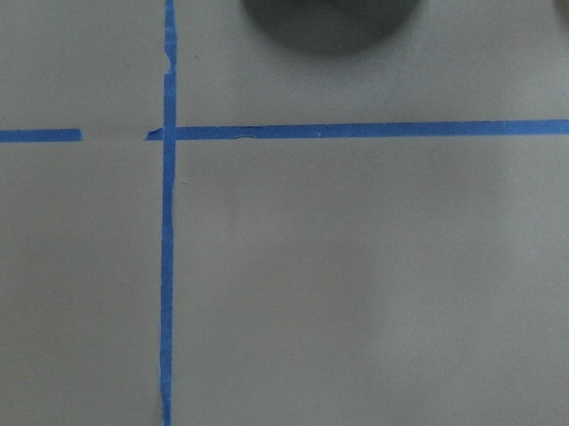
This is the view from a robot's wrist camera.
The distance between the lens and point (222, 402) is 322 mm.
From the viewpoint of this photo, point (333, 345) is 310 mm away.
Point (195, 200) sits 323 mm from the camera.
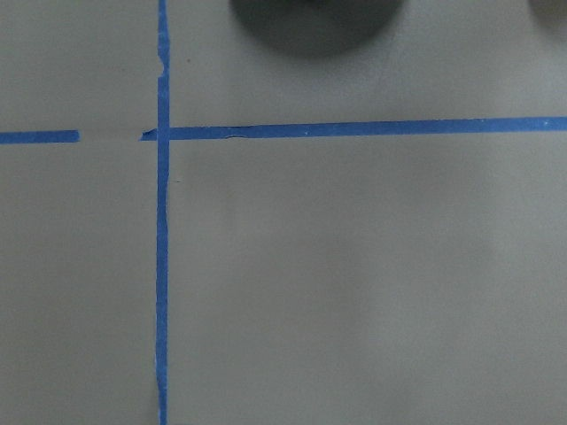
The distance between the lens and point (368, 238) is 307 mm.
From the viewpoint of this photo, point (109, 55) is 331 mm away.
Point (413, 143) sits 302 mm from the camera.
